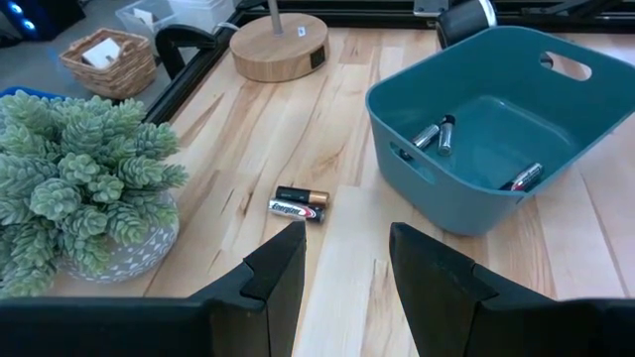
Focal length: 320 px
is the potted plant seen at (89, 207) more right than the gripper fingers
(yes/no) no
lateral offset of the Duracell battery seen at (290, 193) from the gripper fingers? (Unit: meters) left by 0.038 meters
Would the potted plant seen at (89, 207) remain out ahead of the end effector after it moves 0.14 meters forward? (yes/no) no
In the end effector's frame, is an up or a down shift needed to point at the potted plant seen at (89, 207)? down
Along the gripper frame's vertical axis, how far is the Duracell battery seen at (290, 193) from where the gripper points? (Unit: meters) down by 0.054 meters
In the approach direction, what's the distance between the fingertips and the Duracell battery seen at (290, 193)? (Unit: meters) 0.171 meters
